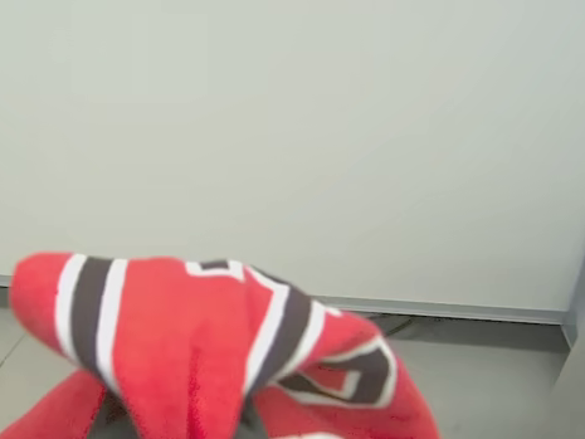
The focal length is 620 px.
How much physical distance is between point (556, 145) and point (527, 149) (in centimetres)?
2.6

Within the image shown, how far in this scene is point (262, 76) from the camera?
66.6cm

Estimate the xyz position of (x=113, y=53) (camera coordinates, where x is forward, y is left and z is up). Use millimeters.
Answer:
(667, 193, 180)

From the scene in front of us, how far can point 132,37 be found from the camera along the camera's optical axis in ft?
2.158

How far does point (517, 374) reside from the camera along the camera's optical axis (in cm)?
79.0

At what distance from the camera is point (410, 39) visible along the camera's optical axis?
25.04 inches

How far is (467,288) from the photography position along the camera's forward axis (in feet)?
2.524

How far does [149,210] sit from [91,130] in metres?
0.120

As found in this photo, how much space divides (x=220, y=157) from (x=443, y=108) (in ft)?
0.782

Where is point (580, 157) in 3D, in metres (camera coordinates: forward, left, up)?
(0.677, -0.282, 0.058)

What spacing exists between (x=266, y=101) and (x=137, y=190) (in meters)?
0.196

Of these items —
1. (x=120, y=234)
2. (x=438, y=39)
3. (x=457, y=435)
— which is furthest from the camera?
(x=120, y=234)

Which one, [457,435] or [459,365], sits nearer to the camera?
[457,435]

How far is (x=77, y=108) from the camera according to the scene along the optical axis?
70.5 cm

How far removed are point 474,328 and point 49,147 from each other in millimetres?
602

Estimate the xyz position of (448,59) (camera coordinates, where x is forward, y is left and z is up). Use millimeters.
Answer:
(641, -144, 150)

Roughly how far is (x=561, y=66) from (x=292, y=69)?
24.8 cm

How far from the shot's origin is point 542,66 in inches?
25.04

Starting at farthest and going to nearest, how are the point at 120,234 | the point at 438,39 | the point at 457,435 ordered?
the point at 120,234, the point at 457,435, the point at 438,39

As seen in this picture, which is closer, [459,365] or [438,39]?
[438,39]

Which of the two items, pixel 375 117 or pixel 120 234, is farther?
pixel 120 234

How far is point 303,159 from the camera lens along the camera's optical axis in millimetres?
708

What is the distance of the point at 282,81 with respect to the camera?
66.6cm
